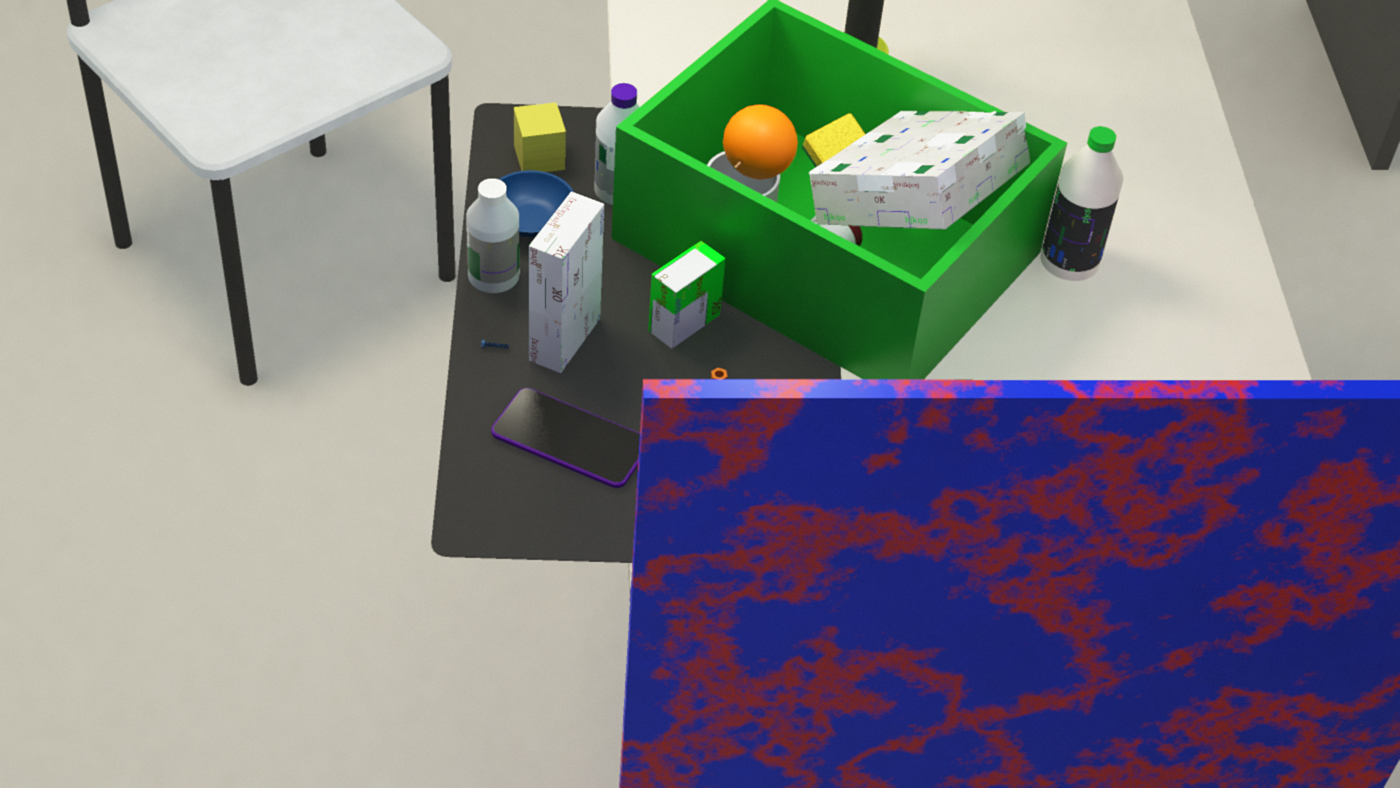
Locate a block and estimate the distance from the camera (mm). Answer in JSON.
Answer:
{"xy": [539, 137], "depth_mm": 2488}

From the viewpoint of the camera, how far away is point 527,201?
2.490 metres

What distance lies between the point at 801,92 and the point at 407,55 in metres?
0.847

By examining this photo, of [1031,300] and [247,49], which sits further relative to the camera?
[247,49]

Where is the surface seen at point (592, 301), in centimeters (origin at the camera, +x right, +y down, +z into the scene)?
(-11.7, -10.1, 232.8)

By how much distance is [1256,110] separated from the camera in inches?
154.65

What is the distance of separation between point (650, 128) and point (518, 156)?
22.6 cm

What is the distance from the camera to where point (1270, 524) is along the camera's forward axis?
6.111ft

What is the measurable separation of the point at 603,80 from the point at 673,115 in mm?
1492

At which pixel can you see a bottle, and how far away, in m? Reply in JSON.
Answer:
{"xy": [493, 239], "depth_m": 2.331}

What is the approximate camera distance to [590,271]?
2285 mm

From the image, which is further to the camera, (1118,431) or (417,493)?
(417,493)

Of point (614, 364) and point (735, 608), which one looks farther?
point (614, 364)

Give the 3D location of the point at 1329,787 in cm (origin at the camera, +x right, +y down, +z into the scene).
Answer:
(64.9, 40.6, 220.1)

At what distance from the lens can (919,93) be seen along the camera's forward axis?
2.436 meters

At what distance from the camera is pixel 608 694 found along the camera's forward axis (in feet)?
9.806

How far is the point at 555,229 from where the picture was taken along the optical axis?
221.5 centimetres

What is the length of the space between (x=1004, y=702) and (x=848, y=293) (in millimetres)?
477

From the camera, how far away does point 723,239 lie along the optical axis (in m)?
2.340
